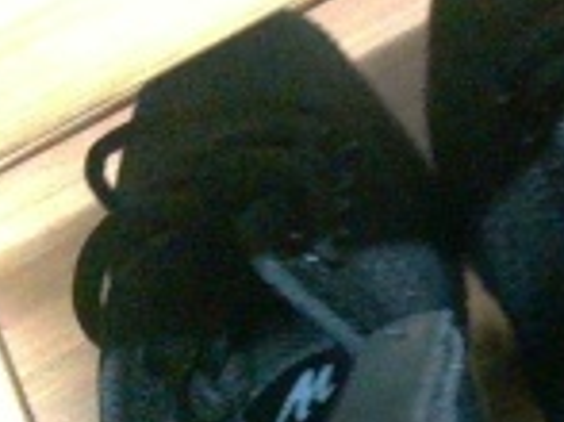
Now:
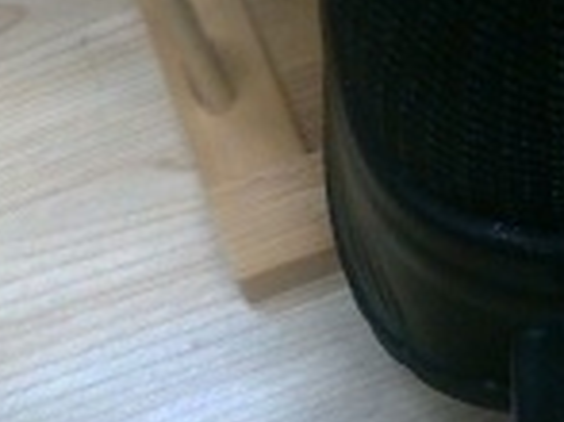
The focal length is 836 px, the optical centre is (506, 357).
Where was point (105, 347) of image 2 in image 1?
out of view
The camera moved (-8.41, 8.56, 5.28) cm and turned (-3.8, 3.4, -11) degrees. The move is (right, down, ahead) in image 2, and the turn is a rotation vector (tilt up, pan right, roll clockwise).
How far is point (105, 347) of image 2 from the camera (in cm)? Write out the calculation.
Match in image 1: out of view, so can't triangulate
Depth by eye ~ 15.4 cm
